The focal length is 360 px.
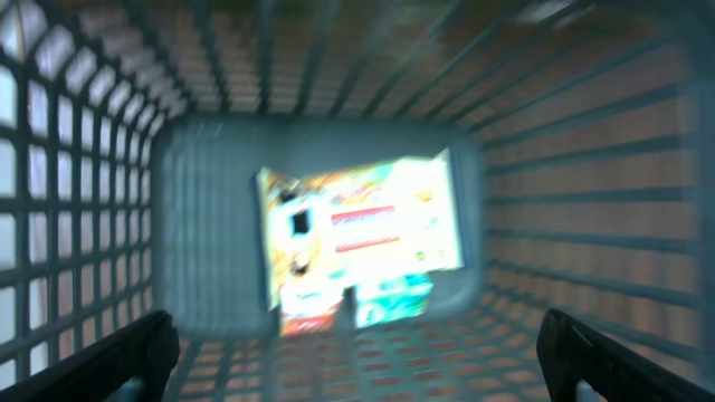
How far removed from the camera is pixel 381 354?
13.64 inches

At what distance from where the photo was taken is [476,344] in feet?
1.161

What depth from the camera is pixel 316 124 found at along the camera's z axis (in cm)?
38.3

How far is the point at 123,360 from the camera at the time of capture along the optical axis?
7.6cm

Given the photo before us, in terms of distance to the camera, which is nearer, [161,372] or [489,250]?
[161,372]

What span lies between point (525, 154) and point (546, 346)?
28.9cm

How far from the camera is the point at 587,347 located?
7.5 centimetres

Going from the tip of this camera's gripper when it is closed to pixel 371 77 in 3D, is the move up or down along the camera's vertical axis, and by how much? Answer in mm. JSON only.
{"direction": "up", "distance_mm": 132}

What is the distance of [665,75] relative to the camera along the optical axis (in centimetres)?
21.8

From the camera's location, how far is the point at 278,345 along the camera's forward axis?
36.0 cm

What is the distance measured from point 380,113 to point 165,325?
31.2cm

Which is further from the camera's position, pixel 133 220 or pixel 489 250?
pixel 489 250

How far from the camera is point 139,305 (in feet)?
1.032

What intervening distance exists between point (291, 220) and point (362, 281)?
100mm

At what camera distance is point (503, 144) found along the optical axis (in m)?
0.369

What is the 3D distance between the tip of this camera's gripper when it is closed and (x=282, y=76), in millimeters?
229

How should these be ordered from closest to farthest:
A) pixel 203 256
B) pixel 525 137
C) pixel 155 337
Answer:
1. pixel 155 337
2. pixel 525 137
3. pixel 203 256

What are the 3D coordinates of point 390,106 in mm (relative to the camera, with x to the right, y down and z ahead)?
(31, -93, 355)

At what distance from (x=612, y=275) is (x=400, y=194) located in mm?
208

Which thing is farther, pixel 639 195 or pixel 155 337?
pixel 639 195

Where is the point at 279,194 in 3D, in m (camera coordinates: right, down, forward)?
(-0.082, -0.008, 0.379)

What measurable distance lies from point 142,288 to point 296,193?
16.6 centimetres

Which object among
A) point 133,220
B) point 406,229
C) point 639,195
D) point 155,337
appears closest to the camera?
point 155,337

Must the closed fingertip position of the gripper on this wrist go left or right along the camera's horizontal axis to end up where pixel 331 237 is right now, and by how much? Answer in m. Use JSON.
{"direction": "left", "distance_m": 0.028}

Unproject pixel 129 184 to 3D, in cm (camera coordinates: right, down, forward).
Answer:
(-19.2, -1.4, 30.1)

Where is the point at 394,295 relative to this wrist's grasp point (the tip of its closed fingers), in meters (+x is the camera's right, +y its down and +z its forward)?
(0.041, 0.069, 0.304)

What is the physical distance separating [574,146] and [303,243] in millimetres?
263
